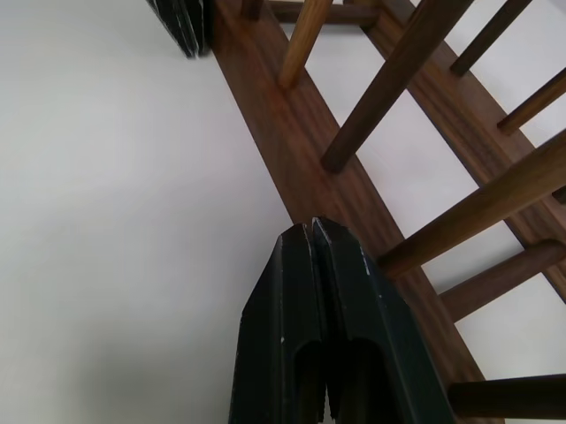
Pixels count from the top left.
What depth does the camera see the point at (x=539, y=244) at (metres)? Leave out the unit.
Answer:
0.155
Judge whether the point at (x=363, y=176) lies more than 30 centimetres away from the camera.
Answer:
no
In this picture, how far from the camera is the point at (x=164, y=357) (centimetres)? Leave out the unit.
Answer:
9.8
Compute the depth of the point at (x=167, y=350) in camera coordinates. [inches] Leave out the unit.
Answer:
3.9
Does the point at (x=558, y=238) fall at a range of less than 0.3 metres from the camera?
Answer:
yes
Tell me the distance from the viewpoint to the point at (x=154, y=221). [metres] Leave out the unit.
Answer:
0.115
